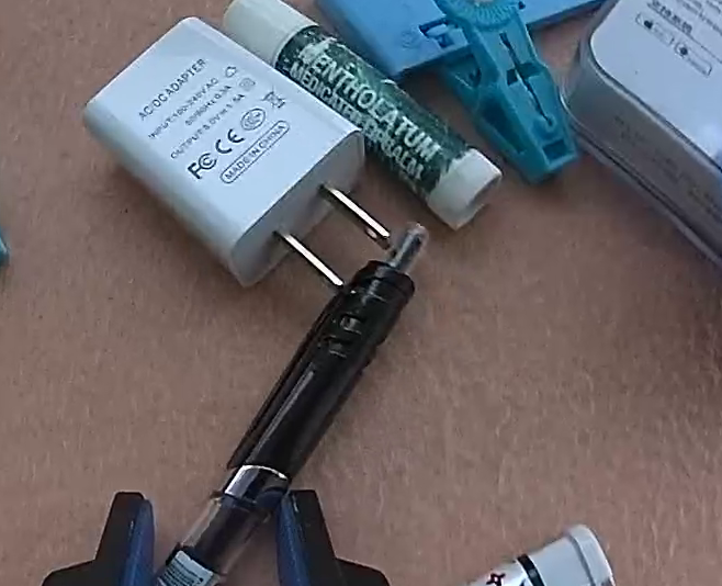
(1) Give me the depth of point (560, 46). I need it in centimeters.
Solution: Its depth is about 15.7 cm.
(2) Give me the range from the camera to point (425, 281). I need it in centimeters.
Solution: 13.8 cm.
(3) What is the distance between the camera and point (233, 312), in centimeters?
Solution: Close to 13.6 cm.
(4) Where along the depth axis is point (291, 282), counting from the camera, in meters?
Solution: 0.138 m.
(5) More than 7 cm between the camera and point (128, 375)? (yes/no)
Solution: yes
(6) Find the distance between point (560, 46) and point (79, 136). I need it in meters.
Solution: I get 0.119 m.
